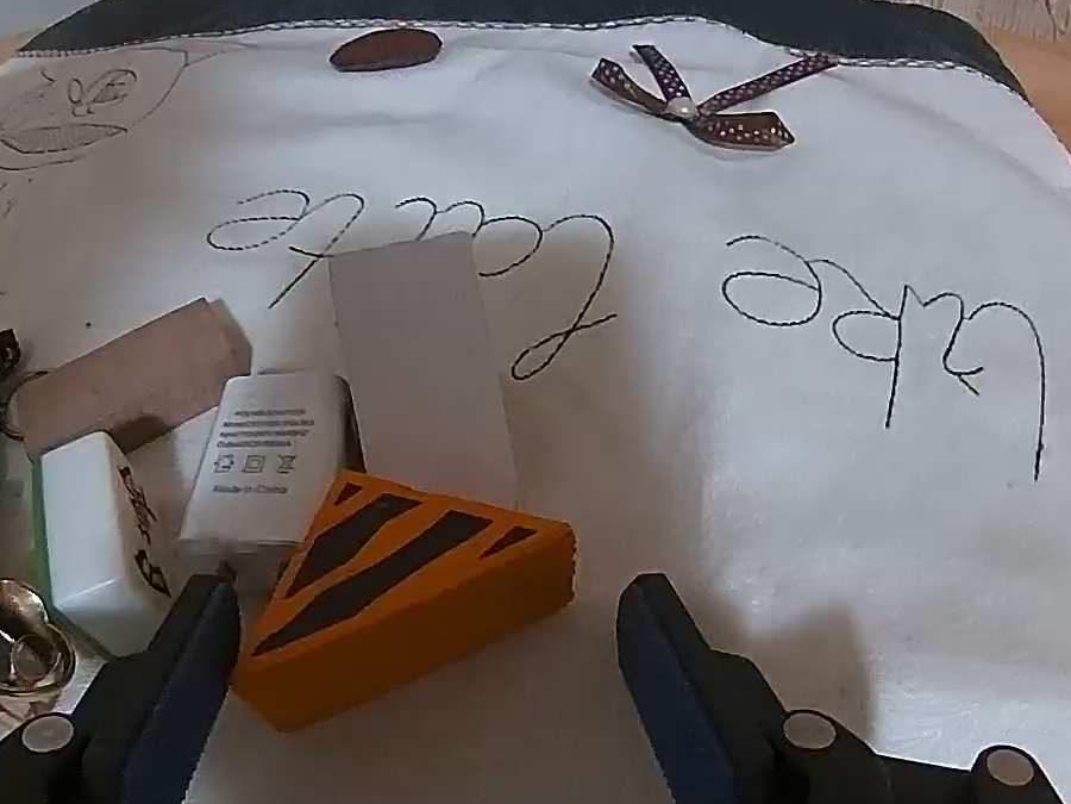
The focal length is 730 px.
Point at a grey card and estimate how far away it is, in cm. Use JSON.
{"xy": [415, 355], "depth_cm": 14.2}
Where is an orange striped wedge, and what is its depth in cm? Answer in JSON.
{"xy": [412, 587], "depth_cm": 11.0}
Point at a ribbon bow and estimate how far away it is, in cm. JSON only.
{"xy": [689, 106], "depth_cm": 23.1}
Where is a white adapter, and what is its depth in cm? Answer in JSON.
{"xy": [261, 461], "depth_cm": 13.8}
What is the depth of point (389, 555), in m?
0.11
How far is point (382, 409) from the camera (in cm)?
14.3
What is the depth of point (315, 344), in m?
0.18
